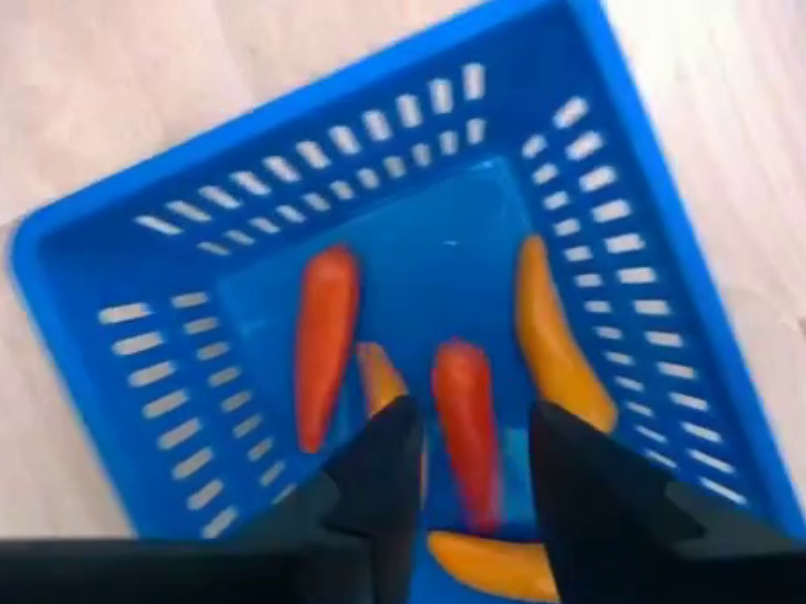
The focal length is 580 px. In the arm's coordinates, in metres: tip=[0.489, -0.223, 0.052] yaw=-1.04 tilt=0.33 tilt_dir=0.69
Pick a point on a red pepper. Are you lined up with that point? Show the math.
Red pepper: pixel (466, 425)
Spot straight below the gripper: (476, 396)
Error right in the picture ≈ -0.003 m
Error up in the picture ≈ -0.007 m
Picture right, in the arm's axes = (cos(yaw), sin(yaw)) = (cos(-1.04), sin(-1.04)) = (0.506, -0.862)
Picture up, in the arm's axes = (-sin(yaw), cos(yaw)) = (0.862, 0.506)
Move = error right × picture right + error up × picture up = -0.003 × (0.506, -0.862) + (-0.007) × (0.862, 0.506) = (-0.008, -0.001) m
Goal = tip + move = (0.489, -0.223) + (-0.008, -0.001) = (0.481, -0.224) m
Length of the move = √((-0.008)² + (-0.001)²) = 0.008 m
Lined up (within 0.02 m)? 0.008 < 0.02, so yes
